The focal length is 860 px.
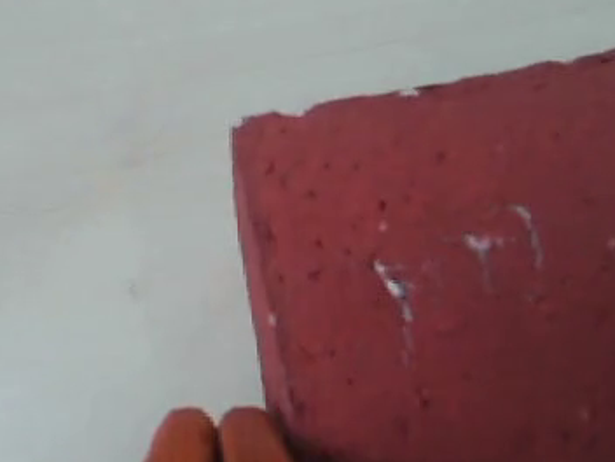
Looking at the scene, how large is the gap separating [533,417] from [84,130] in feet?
0.362

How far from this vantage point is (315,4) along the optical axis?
0.191 meters

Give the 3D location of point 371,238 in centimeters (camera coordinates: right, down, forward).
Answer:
(0.9, 0.1, 12.0)

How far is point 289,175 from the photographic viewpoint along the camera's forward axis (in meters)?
0.125

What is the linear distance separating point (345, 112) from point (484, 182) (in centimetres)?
2.2

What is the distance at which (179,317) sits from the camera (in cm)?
16.8

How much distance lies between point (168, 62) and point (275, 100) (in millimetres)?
25

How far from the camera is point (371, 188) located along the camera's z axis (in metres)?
0.123

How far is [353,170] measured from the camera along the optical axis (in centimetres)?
12.4

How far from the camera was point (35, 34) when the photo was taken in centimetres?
18.6

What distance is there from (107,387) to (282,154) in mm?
65

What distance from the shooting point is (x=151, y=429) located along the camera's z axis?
0.161 metres

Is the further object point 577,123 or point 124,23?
point 124,23

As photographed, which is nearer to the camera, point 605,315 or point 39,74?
point 605,315

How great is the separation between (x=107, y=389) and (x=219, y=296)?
0.093 feet

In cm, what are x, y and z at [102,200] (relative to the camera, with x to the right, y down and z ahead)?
(-4.2, -0.6, 17.4)

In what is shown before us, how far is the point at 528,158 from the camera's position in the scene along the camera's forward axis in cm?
12.4

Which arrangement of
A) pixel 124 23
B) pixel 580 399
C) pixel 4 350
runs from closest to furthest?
pixel 580 399 < pixel 4 350 < pixel 124 23

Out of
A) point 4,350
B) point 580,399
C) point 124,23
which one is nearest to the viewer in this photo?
point 580,399

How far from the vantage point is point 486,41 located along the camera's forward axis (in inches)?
7.48

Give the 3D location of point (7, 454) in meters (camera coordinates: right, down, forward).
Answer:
(-0.057, 0.042, 0.157)

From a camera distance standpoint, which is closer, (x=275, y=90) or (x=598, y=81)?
(x=598, y=81)

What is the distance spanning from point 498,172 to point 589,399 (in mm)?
32
